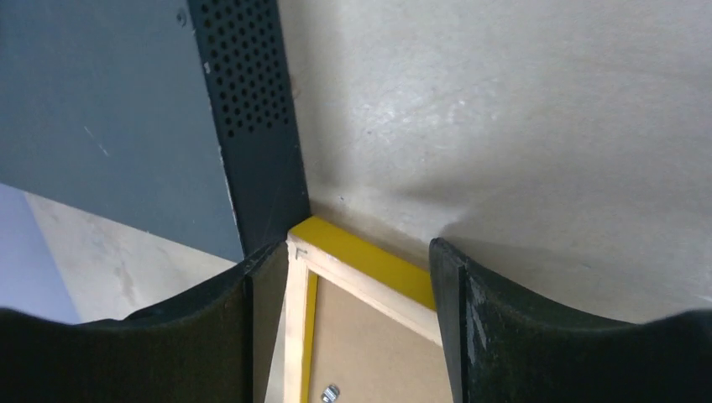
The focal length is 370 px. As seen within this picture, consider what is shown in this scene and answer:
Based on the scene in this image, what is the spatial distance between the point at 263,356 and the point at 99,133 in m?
0.170

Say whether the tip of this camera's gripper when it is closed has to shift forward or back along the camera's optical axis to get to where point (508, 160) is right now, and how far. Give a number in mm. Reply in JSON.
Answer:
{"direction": "back", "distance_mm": 28}

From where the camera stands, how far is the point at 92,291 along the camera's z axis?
50.9cm

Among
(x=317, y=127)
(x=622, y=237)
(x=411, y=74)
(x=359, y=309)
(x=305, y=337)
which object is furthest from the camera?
(x=305, y=337)

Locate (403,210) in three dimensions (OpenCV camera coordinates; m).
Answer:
(0.017, 0.001, 0.154)

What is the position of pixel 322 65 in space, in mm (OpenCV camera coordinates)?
(-17, -59, 151)

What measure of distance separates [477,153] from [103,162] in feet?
0.686

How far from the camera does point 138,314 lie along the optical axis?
72 millimetres

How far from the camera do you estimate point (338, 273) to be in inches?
6.48

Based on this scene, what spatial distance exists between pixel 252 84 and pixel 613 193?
135 millimetres

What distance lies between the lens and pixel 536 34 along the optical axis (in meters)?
0.105

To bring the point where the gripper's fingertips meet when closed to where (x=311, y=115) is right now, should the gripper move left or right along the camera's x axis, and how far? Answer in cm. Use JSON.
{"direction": "left", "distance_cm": 2.1}

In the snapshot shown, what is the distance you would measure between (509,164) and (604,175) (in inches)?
1.09

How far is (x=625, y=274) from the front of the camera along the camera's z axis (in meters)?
0.113

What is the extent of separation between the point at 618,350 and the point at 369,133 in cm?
11.9

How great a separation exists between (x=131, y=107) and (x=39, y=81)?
0.366 ft

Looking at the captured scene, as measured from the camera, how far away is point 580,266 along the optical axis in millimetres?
120

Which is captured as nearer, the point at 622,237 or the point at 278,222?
the point at 622,237

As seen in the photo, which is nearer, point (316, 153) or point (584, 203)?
point (584, 203)

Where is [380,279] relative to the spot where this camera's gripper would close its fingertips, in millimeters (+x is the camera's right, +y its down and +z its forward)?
(9, 15, 4)

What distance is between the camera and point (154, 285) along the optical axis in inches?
14.12

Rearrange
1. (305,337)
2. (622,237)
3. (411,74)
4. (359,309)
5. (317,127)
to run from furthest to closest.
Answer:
(305,337) → (359,309) → (317,127) → (411,74) → (622,237)

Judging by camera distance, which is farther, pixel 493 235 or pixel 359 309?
pixel 359 309

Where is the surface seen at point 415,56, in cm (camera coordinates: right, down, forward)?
(1.8, -5.3, 12.8)

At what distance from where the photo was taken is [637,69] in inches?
3.73

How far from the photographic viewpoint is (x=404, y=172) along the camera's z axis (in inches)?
5.79

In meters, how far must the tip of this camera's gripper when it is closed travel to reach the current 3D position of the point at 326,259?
0.023
